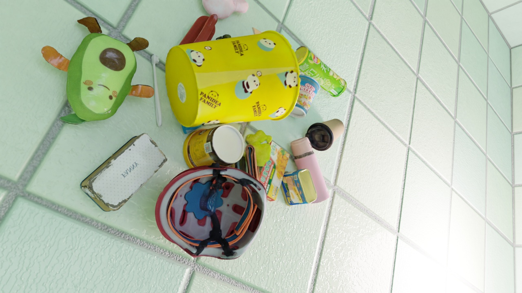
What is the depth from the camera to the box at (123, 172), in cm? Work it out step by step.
Opposite edges: (94, 201), (154, 141)
True size parallel to the image plane ~ 18.0 cm
Apparent size = sqrt((154 - 94)**2 + (201 - 141)**2) = 85 px
Focal length ~ 370 px
Depth = focal length * true size / apparent size = 370 * 18.0 / 85 = 78.4 cm
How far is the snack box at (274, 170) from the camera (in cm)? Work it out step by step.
Opposite edges: (283, 149), (267, 199)
True size parallel to the image plane ~ 15.0 cm
Apparent size = sqrt((283 - 267)**2 + (199 - 149)**2) = 52 px
Depth = focal length * true size / apparent size = 370 * 15.0 / 52 = 106.7 cm
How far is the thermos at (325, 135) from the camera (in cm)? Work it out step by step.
Opposite edges: (305, 134), (342, 133)
True size parallel to the image plane ~ 11.9 cm
Apparent size = sqrt((342 - 305)**2 + (134 - 133)**2) = 37 px
Depth = focal length * true size / apparent size = 370 * 11.9 / 37 = 119.0 cm
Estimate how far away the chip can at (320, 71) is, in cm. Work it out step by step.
Opposite edges: (295, 51), (342, 92)
True size parallel to the image plane ~ 21.2 cm
Apparent size = sqrt((342 - 295)**2 + (92 - 51)**2) = 62 px
Depth = focal length * true size / apparent size = 370 * 21.2 / 62 = 126.5 cm
